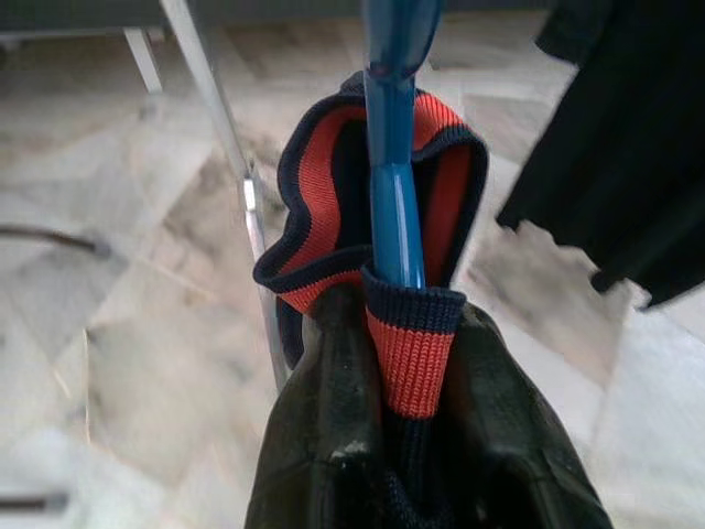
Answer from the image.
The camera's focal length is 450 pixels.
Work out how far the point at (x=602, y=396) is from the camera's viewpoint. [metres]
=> 0.805 m, roughly.
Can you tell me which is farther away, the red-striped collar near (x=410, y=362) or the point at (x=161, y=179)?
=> The point at (x=161, y=179) is deeper.
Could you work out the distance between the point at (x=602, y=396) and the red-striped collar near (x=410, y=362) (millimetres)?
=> The distance is about 888 mm.
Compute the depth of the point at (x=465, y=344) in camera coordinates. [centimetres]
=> The point at (x=465, y=344) sits about 6.9 cm away.
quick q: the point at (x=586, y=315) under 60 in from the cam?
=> Yes.
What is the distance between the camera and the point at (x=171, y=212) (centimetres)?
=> Somewhere near 96.4 cm.
